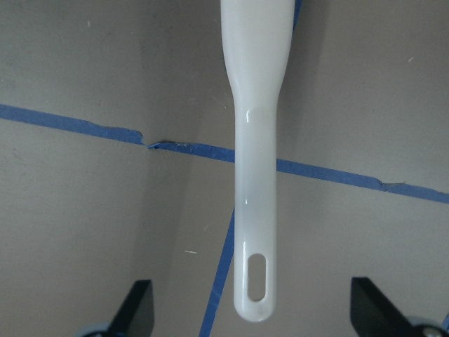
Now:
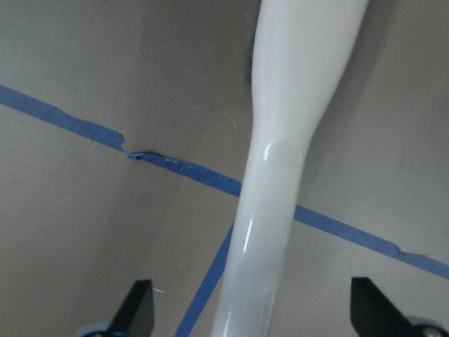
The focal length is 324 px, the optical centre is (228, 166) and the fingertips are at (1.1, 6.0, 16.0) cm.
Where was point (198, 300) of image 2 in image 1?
[226, 254]
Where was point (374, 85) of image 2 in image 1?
[327, 52]
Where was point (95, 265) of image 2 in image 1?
[139, 240]
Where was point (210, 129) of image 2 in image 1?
[207, 114]
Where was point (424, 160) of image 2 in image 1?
[382, 104]
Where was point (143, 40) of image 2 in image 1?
[142, 56]
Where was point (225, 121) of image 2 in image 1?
[217, 105]
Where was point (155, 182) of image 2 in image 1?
[173, 164]
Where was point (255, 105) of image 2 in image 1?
[232, 86]
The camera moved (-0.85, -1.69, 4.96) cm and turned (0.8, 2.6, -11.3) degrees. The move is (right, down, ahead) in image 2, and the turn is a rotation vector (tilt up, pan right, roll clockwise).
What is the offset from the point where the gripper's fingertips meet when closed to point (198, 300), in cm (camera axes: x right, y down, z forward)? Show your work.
In image 1: (226, 254)
Lens distortion: small
Corrected for the turn = (226, 254) rotated by (-0.8, -2.6, 11.3) degrees = (194, 256)
Parallax in y = 256 - 300 = -44 px
Pixels from centre = 256 - 166 = 90 px
Depth = (focal length * move down - pixels from centre * move ahead) / parallax = (324 * (-1.69) - 90 * 4.96) / (-44) = (-547.56 - 446.4) / (-44) = -993.96 / (-44) = 22.6 cm
Right of the camera = (x - centre x) * depth / focal length = (198 - 228) * 22.6 / 324 = -2.1 cm
Down from the camera = (y - centre y) * depth / focal length = (300 - 166) * 22.6 / 324 = 9.3 cm
From the fingertips = (right, down, depth) - fingertips = (-2.1, 9.3, 22.6) - (1.1, 6.0, 16.0) = (-3.2, 3.3, 6.6) cm
Would the fingertips close on that exact spot? no
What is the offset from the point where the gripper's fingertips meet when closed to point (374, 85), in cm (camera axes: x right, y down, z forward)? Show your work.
In image 1: (327, 52)
Lens distortion: small
Corrected for the turn = (327, 52) rotated by (-0.8, -2.6, 11.3) degrees = (330, 78)
Parallax in x = 330 - 374 = -44 px
Pixels from centre = 330 - 228 = 102 px
Depth = (focal length * move right - pixels from centre * move ahead) / parallax = (324 * (-0.85) - 102 * 4.96) / (-44) = (-275.4 - 505.92) / (-44) = -781.32 / (-44) = 17.8 cm
Right of the camera = (x - centre x) * depth / focal length = (374 - 228) * 17.8 / 324 = 8.0 cm
Down from the camera = (y - centre y) * depth / focal length = (85 - 166) * 17.8 / 324 = -4.5 cm
From the fingertips = (right, down, depth) - fingertips = (8.0, -4.5, 17.8) - (1.1, 6.0, 16.0) = (6.9, -10.5, 1.8) cm
Would the fingertips close on that exact spot? no
